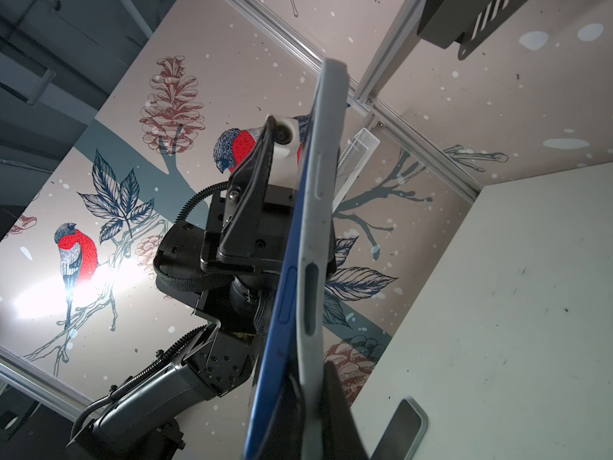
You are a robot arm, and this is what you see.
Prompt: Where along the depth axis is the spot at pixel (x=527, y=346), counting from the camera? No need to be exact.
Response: 38cm

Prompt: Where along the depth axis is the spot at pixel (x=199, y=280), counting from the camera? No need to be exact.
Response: 25cm

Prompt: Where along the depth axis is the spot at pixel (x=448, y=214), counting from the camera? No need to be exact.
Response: 75cm

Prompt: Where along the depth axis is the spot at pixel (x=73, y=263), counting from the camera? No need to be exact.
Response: 67cm

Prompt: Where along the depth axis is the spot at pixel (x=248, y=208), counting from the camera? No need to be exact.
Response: 15cm

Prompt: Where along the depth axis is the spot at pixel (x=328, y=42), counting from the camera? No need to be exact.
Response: 63cm

